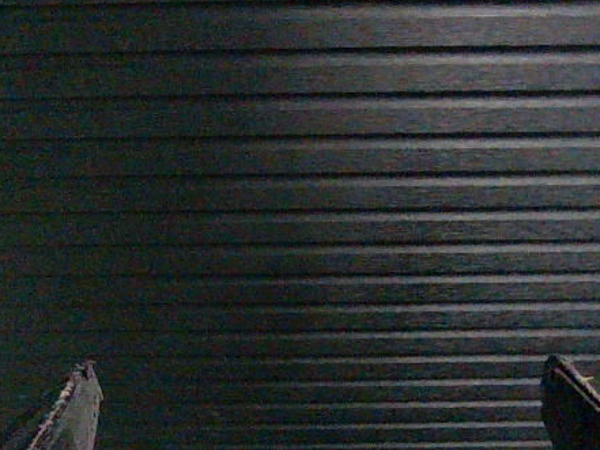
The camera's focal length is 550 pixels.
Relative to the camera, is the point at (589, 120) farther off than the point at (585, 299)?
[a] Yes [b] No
b
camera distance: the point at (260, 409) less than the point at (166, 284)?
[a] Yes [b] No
b
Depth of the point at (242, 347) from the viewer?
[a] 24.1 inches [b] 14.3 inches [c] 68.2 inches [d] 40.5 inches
b
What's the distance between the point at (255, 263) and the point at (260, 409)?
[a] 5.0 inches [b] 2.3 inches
a
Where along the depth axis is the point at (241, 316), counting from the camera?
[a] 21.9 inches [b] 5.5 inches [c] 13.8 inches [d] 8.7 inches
c
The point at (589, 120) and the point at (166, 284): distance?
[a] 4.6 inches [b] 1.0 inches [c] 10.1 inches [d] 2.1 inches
c
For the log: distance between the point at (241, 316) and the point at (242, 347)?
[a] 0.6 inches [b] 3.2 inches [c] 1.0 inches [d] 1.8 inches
c
